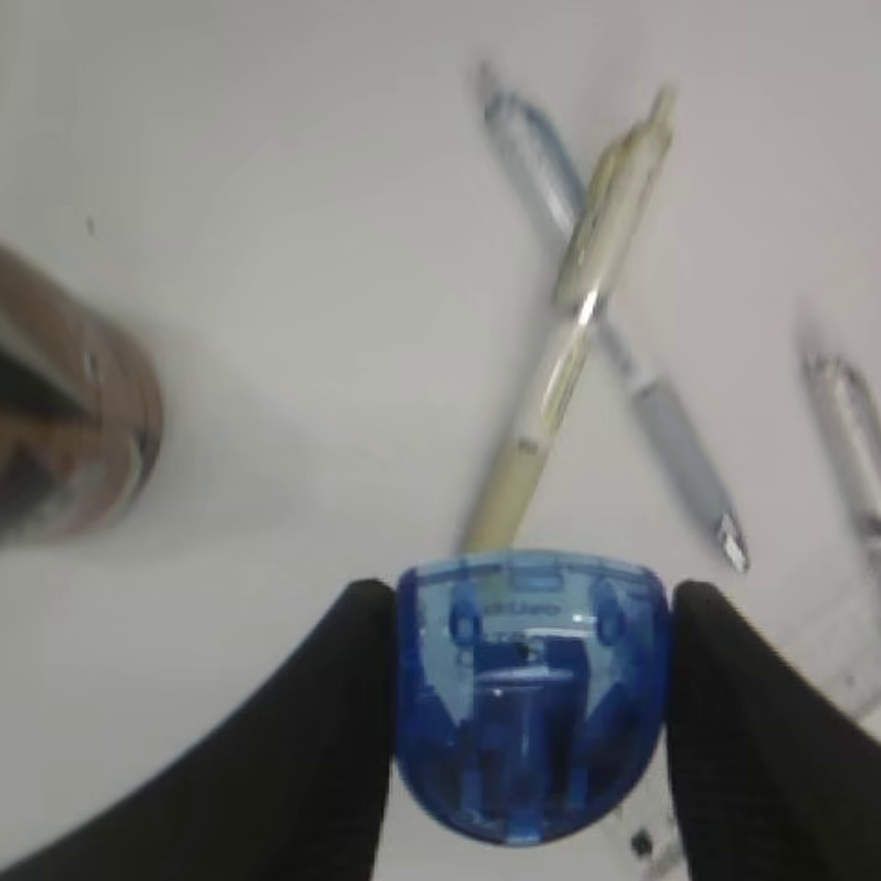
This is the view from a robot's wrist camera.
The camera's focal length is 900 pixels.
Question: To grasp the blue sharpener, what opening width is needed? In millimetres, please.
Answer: 33 mm

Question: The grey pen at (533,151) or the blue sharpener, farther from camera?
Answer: the grey pen

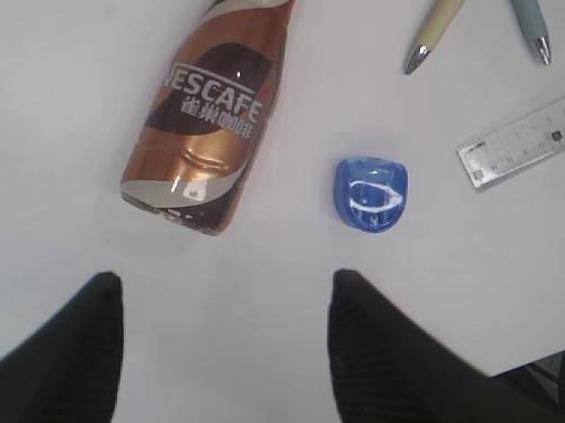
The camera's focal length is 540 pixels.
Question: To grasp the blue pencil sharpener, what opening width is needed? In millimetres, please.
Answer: 37 mm

